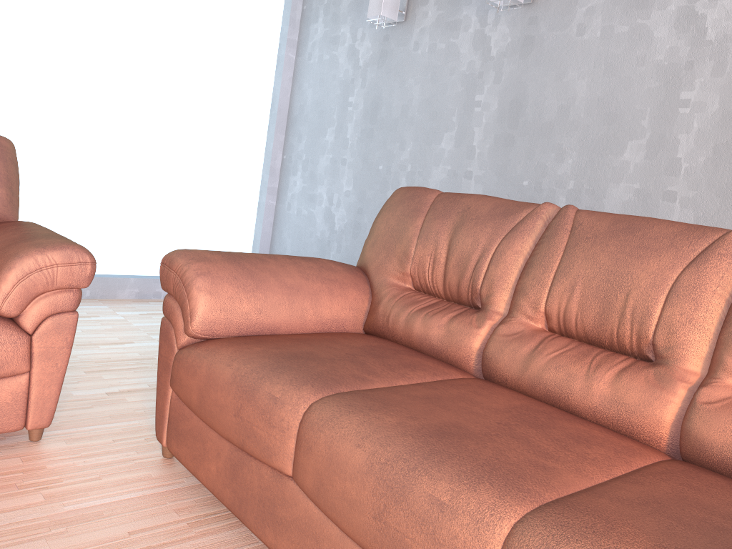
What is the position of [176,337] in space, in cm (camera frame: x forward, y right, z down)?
(188, -56, 19)

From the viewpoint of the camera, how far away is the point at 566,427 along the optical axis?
1.43 meters

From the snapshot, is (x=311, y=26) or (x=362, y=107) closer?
(x=362, y=107)

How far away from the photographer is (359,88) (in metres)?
3.99

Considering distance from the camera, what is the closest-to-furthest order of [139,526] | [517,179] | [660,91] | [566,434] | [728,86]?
[566,434], [139,526], [728,86], [660,91], [517,179]

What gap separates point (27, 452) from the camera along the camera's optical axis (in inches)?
74.1

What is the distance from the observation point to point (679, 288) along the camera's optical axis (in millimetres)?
1505

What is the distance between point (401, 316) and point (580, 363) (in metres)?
0.62

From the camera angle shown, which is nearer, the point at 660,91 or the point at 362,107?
the point at 660,91

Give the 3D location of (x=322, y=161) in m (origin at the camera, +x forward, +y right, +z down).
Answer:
(4.25, -0.29, -0.76)

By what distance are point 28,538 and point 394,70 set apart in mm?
3070

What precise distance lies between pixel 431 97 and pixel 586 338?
2184 mm

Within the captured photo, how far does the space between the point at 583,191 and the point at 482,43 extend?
3.28ft

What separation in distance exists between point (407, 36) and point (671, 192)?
6.04ft

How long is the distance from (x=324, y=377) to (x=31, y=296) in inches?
36.9

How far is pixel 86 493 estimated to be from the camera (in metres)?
1.71

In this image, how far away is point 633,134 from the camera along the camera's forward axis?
2652 mm

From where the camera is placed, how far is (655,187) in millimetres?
2576

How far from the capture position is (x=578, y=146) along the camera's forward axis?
2.84 meters

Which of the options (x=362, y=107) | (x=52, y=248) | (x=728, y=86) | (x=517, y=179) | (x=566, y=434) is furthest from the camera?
(x=362, y=107)

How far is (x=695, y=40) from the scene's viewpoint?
2.48m

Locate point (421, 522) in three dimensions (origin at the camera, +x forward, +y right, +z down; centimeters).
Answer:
(110, 10, 43)
